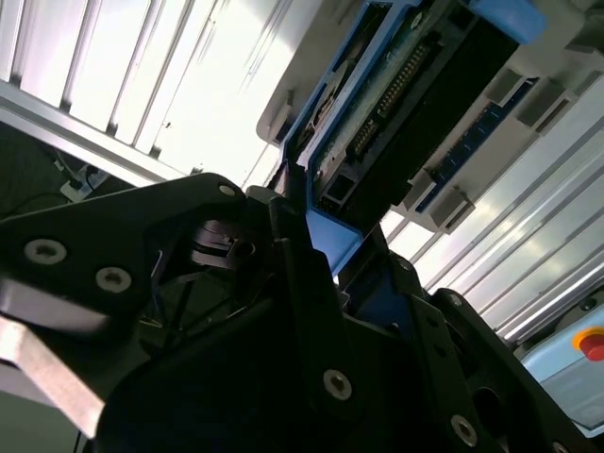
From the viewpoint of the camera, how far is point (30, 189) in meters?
1.268

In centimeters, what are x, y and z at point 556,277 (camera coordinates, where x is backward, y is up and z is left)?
(-41.4, -6.1, -28.6)

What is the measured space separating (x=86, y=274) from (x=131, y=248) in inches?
0.45

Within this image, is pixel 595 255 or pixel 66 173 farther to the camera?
pixel 66 173

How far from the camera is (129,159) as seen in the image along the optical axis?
339 millimetres

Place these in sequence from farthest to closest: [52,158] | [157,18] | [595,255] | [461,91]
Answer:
[52,158]
[595,255]
[157,18]
[461,91]

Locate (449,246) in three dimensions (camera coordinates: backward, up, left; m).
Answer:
(-0.392, -0.024, -0.157)

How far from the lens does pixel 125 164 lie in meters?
0.344

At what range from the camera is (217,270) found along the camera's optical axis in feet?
0.371

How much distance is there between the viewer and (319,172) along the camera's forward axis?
0.465 feet

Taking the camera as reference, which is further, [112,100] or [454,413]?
[112,100]

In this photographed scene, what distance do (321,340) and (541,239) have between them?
1.305 feet

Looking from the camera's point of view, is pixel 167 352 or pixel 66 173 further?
pixel 66 173

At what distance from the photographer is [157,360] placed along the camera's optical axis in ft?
0.210

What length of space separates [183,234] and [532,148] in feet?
1.112

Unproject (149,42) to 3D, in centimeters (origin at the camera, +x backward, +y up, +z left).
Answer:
(-28.8, 14.1, 11.8)

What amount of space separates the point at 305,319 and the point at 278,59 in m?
0.264

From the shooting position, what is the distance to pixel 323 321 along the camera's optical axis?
3.10 inches

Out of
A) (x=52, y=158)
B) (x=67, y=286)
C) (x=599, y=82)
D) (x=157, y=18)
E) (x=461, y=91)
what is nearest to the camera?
(x=67, y=286)

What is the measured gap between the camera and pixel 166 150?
336mm

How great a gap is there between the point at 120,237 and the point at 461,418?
0.078m

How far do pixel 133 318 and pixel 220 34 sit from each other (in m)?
0.273

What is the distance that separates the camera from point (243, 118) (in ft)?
1.048
